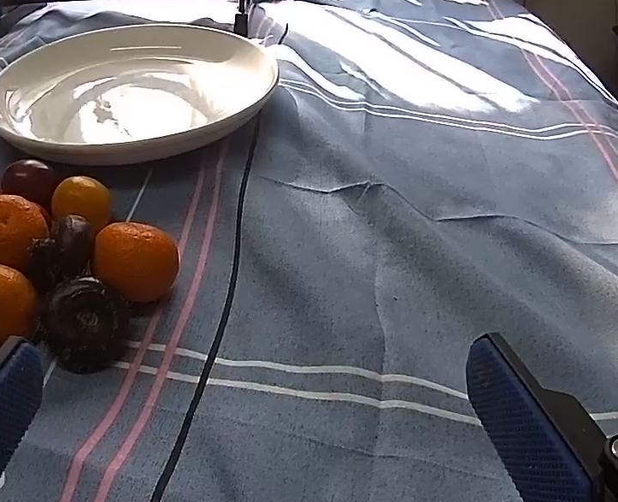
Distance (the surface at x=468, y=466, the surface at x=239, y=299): 0.143 metres.
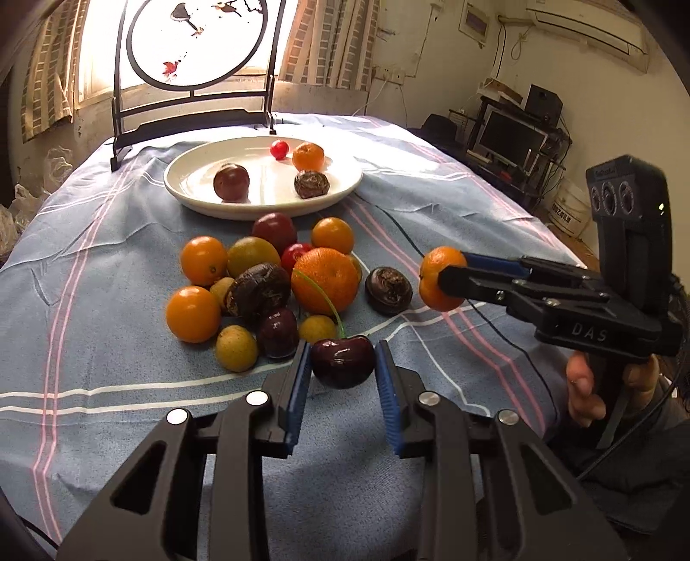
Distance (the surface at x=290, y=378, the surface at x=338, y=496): 0.062 metres.
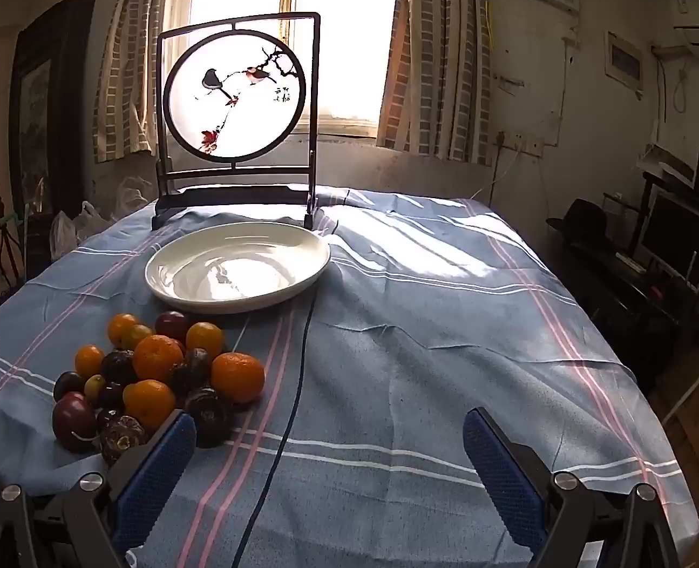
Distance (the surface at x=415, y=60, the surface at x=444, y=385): 1.118 metres.
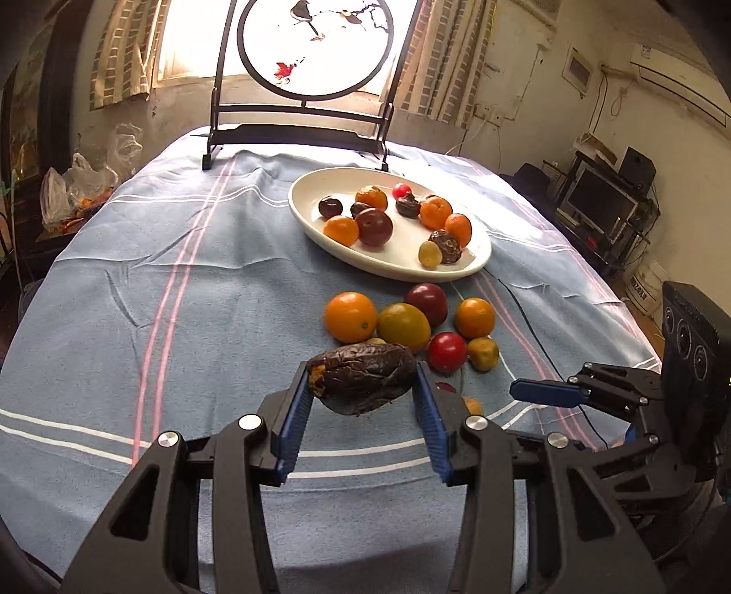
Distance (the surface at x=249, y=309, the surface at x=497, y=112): 1.569 metres.
